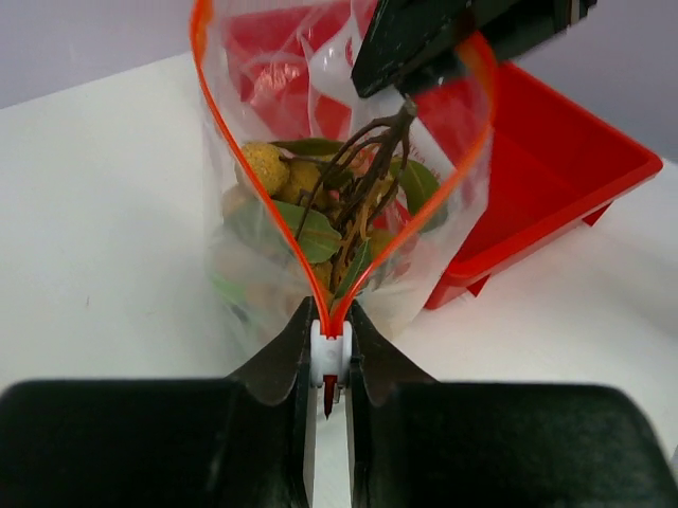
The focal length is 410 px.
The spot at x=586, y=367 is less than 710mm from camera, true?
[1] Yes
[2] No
[1] Yes
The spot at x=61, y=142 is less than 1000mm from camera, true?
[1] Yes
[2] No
[1] Yes
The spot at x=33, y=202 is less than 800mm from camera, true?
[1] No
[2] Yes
[2] Yes
